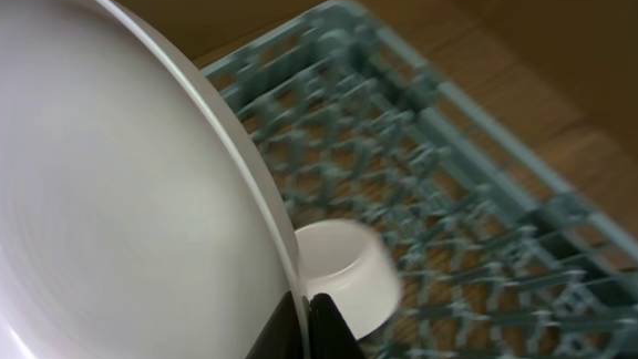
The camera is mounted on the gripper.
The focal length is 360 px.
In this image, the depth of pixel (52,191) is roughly 4 inches.
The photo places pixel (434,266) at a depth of 15 inches.
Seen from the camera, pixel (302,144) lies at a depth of 17 inches.
